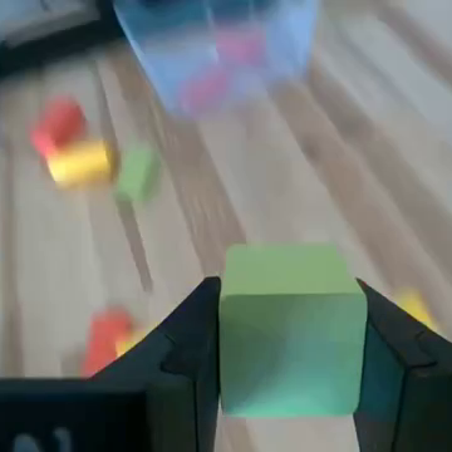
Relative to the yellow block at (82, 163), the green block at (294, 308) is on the right in the image.
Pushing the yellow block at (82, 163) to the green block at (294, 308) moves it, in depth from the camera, closer
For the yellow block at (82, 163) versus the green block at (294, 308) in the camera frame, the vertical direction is up.
